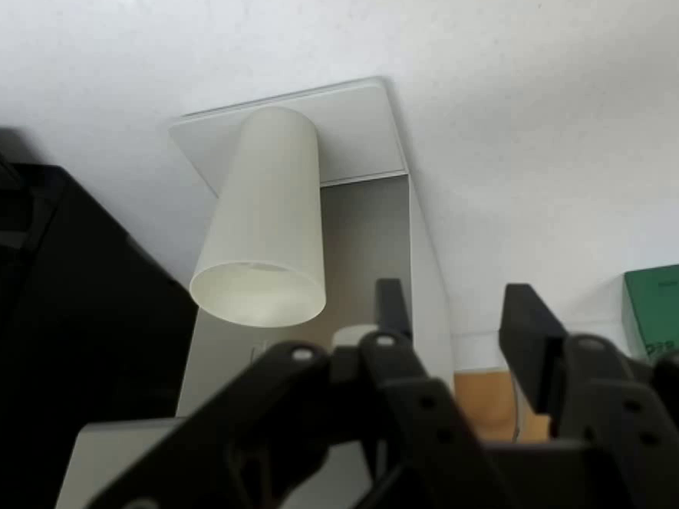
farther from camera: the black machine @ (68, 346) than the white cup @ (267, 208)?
yes
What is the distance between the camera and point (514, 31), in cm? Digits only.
38.3
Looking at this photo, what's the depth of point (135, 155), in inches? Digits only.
19.8
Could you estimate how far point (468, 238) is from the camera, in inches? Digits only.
22.7
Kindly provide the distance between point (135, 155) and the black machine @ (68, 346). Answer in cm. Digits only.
17.8
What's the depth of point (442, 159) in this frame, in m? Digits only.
0.485
